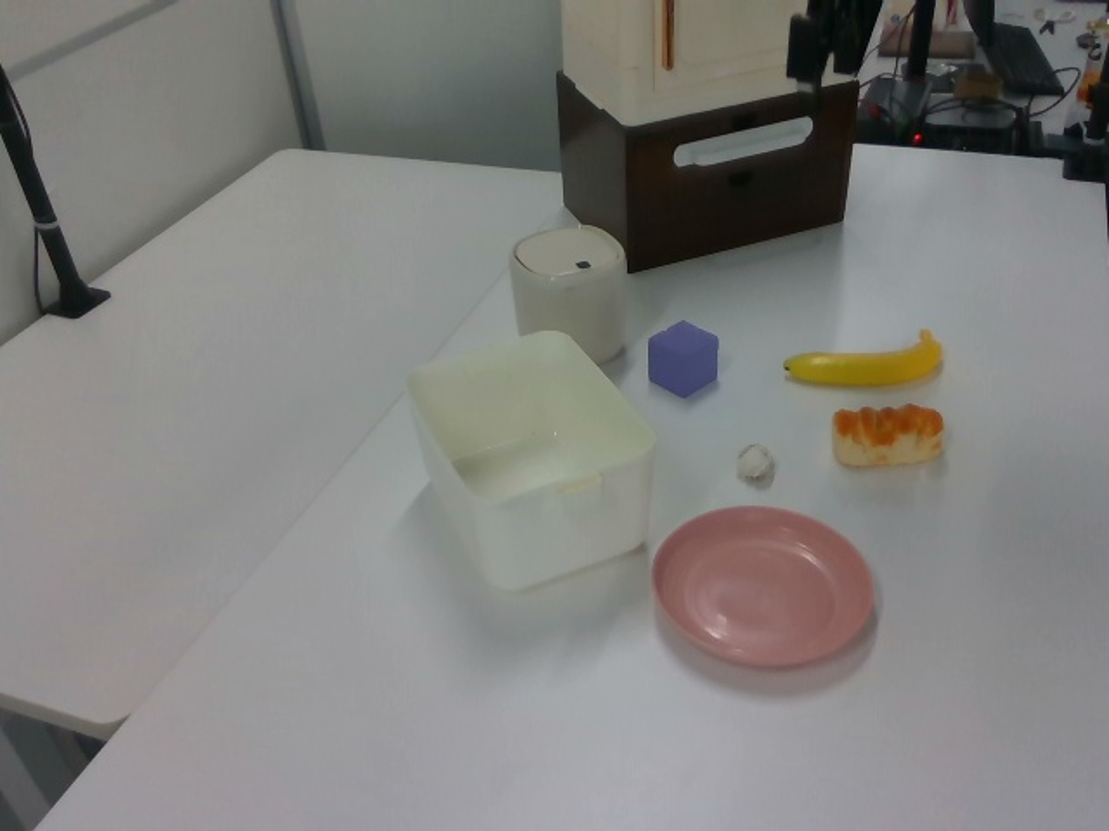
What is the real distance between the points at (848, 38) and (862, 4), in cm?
3.5
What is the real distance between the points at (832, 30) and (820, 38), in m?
0.016
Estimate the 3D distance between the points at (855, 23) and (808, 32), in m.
0.099
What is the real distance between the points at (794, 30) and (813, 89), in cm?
6.9
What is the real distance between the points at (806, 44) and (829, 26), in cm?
4.1
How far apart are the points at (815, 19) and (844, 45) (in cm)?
12.9
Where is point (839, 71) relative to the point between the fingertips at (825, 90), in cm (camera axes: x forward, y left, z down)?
2.6, -2.1, -2.8
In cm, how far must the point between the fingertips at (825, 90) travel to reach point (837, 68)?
4.4
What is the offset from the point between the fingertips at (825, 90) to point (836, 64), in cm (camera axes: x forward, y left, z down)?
2.3, -1.7, -3.4
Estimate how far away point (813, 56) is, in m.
0.998
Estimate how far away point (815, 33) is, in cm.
98.6
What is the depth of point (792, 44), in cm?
100.0
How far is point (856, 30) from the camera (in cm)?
107.7
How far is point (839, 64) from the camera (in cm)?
111.1
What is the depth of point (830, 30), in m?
1.016
